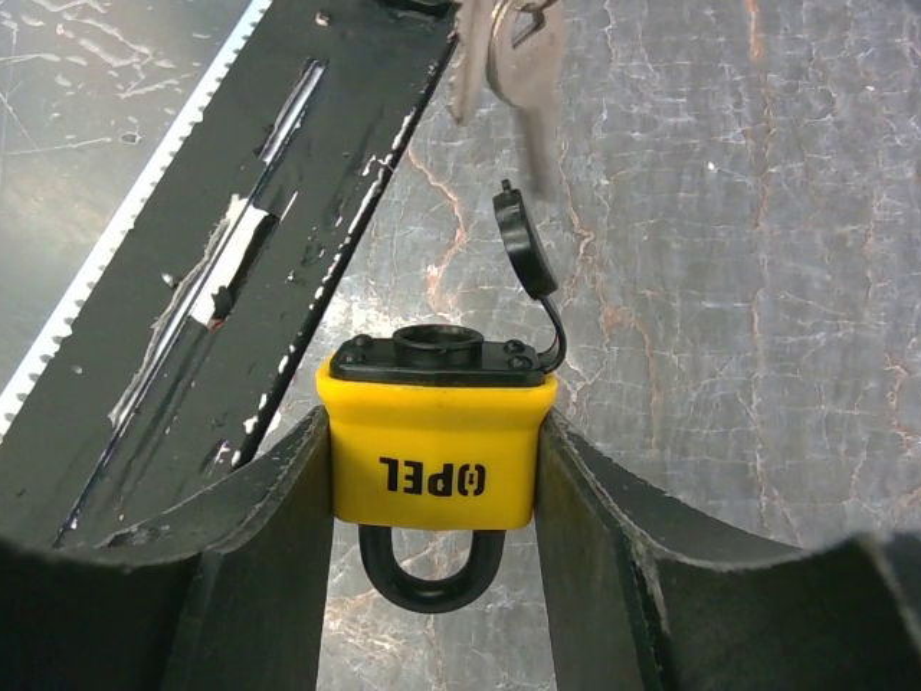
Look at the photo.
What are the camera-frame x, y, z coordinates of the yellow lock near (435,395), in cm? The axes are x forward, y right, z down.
(12.1, -0.2, 0.9)
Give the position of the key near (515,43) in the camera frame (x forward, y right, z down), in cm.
(10.0, 1.2, -4.9)
